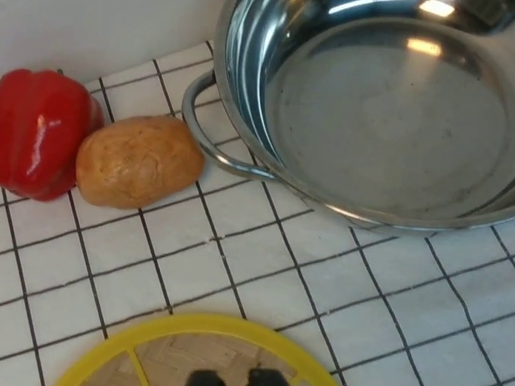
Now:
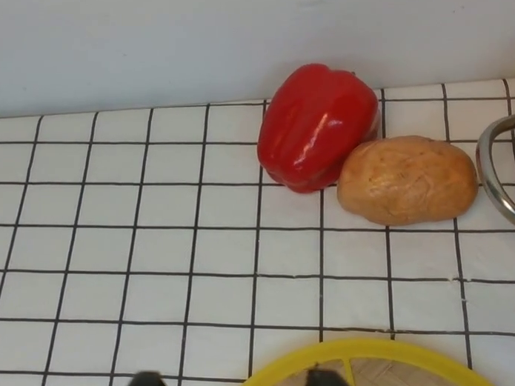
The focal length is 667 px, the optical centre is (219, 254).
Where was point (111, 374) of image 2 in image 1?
out of view
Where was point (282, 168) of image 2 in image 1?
[17, 182]
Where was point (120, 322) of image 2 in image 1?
out of view
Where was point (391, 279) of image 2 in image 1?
[156, 258]
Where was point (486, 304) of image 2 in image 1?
[243, 254]
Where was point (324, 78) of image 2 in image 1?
[28, 83]
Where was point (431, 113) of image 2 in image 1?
[151, 90]
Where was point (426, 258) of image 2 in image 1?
[181, 228]
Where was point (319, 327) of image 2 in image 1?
[101, 326]
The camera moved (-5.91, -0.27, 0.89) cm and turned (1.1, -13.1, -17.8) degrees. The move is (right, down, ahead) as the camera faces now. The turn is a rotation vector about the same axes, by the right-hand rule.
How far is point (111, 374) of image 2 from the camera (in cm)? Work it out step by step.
Same point in image 1: out of view, so can't triangulate
Depth by eye ≈ 46.4 cm
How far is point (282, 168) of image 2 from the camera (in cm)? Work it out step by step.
Same point in image 1: (17, 182)
Lens distortion: small
Corrected for the turn = (17, 182) rotated by (-1.1, 13.1, 17.8) degrees = (201, 164)
Disparity in x = 201 - 282 = -81 px
Pixels from centre = 201 - 219 = -18 px
Depth = (focal length × move right - pixels from centre × move ahead) / disparity = (667 × (-5.91) - (-18) × 0.89) / (-81) = (-3941.97 - (-16.02)) / (-81) = -3925.95 / (-81) = 48.5 cm
